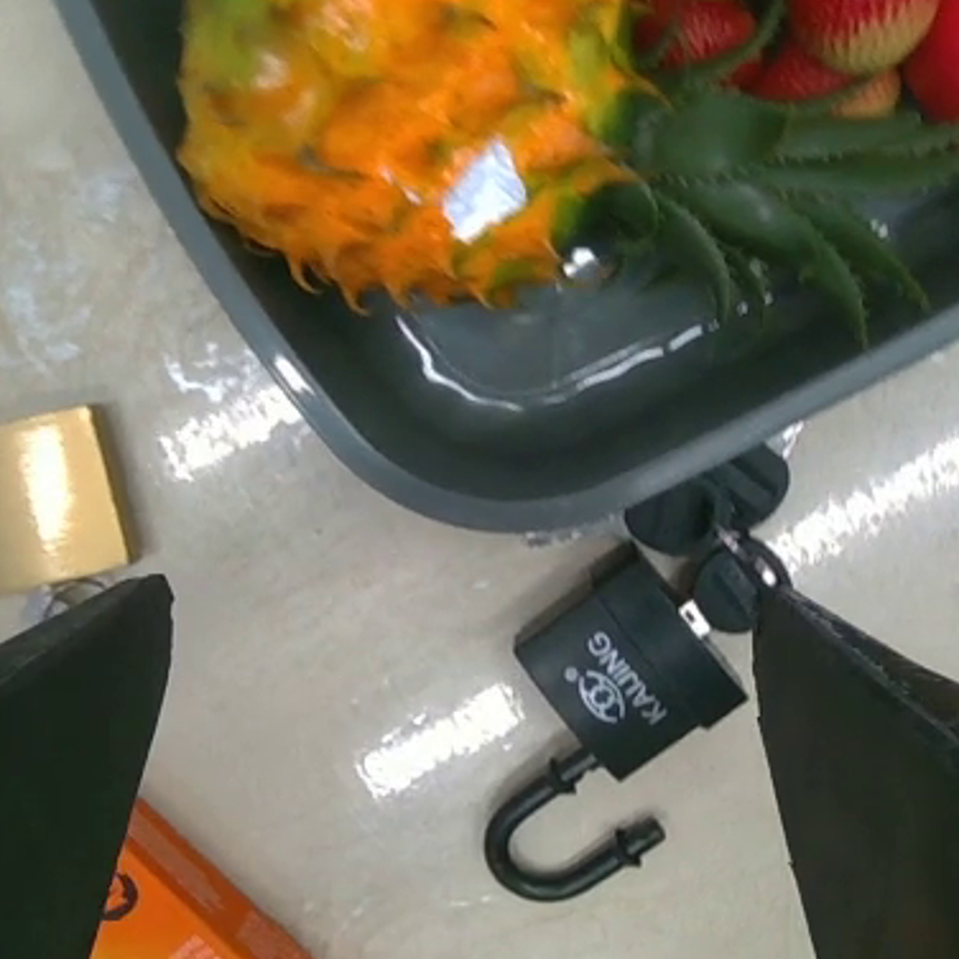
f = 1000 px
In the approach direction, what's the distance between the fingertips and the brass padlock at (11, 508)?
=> 10.2 centimeters.
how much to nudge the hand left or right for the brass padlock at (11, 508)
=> Left 14.1 centimeters.
